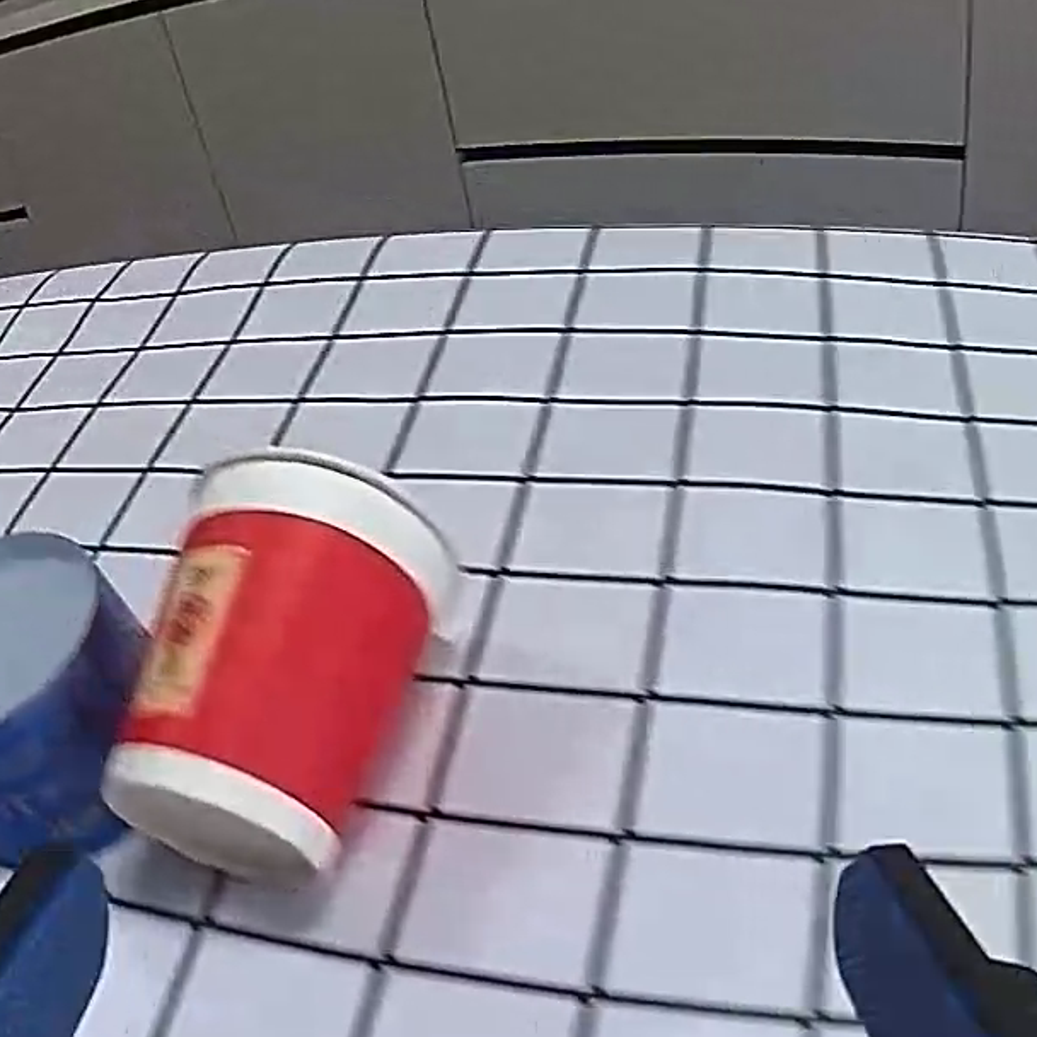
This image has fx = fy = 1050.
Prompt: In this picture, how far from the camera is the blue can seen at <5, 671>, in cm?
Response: Estimated at 22 centimeters.

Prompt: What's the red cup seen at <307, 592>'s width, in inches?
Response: Just about 2 inches.

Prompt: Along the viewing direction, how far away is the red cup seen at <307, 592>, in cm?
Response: 21 centimeters.

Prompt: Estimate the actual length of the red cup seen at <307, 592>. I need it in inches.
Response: I'd guess 4 inches.

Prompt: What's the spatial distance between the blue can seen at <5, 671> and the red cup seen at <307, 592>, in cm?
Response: My estimate is 8 centimeters.

